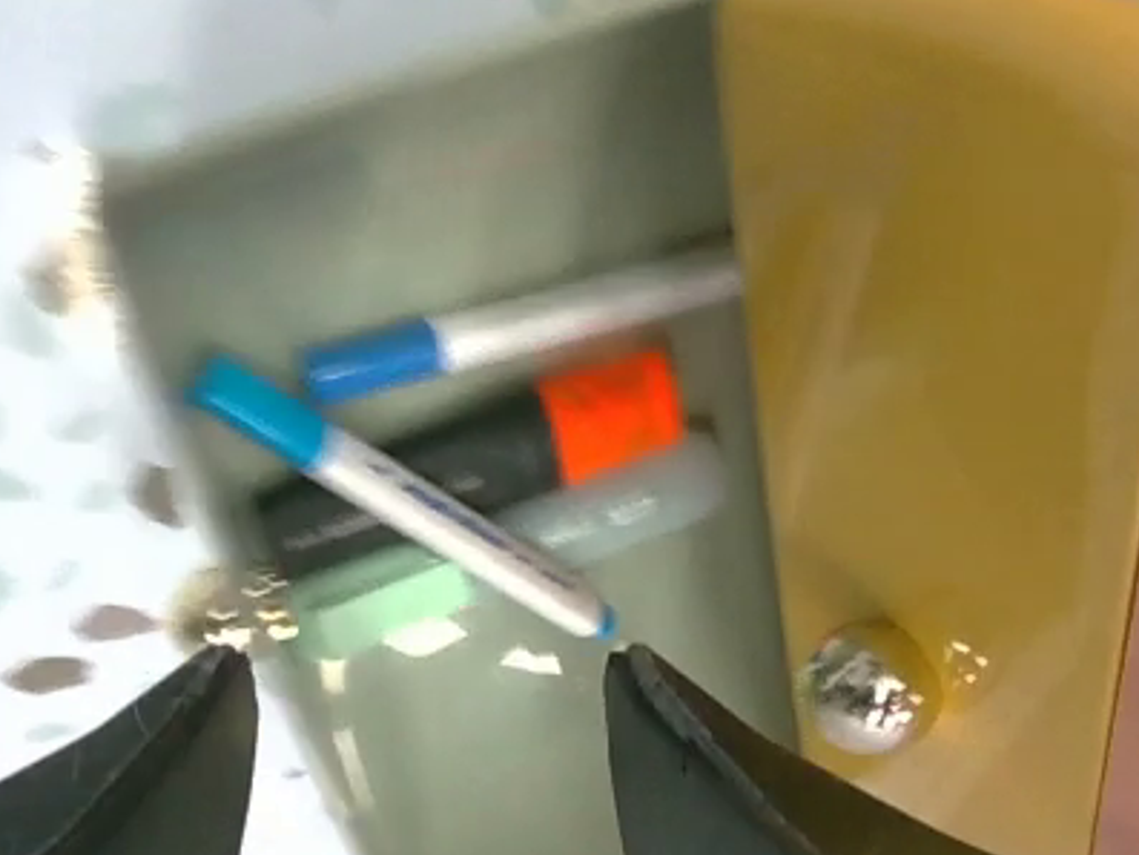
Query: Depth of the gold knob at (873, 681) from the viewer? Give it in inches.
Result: The depth is 7.4 in.
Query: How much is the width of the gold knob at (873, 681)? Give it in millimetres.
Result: 22 mm, roughly.
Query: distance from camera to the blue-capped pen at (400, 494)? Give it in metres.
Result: Close to 0.251 m.
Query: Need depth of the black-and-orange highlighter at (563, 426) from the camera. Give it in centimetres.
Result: Estimated at 26.8 cm.
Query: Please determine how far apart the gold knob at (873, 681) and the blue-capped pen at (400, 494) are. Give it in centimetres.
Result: Around 10.8 cm, point to point.
